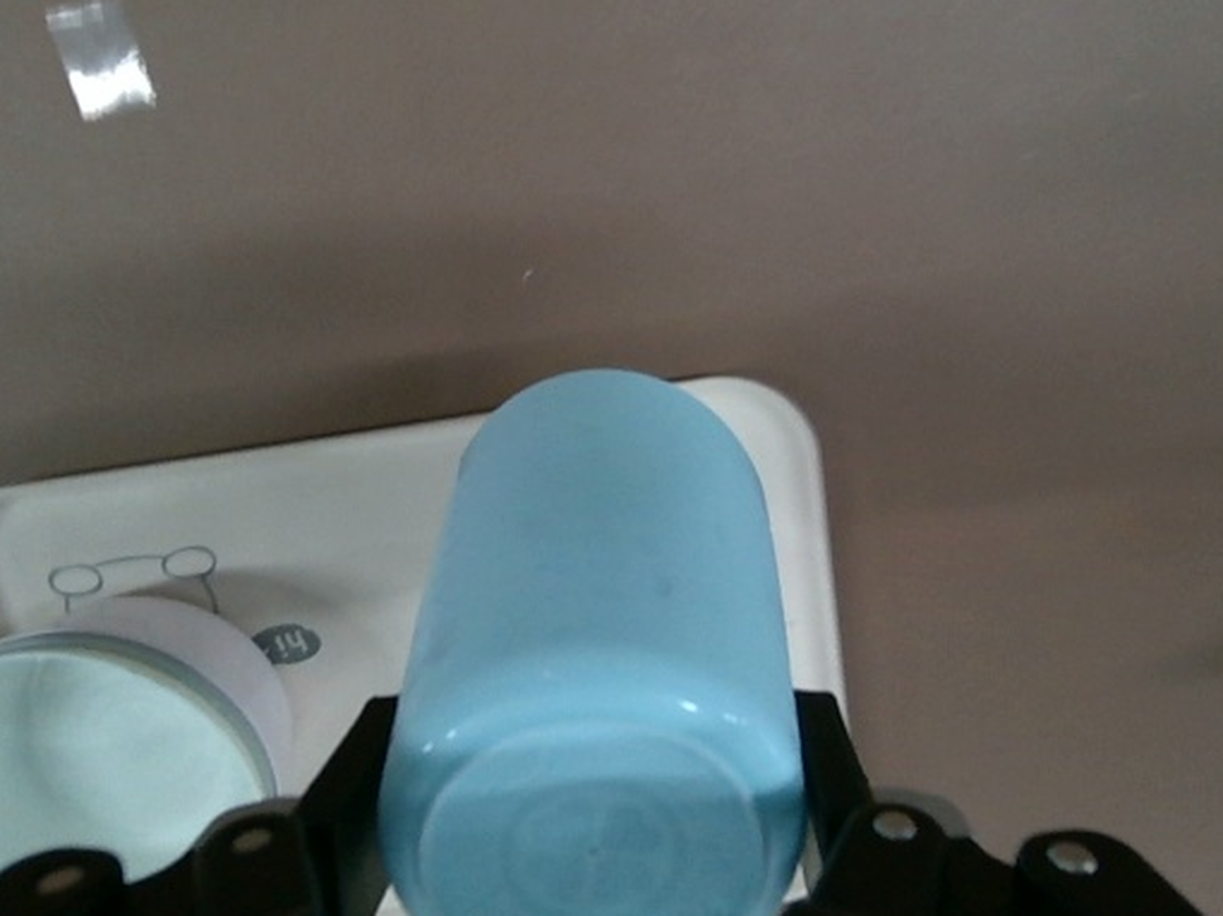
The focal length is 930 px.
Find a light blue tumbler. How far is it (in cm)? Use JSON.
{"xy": [593, 780], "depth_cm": 11.7}
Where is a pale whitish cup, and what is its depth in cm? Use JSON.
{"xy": [109, 730], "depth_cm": 32.6}
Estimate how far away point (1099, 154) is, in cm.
31.0
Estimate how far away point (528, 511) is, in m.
0.151
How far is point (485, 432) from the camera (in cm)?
18.9
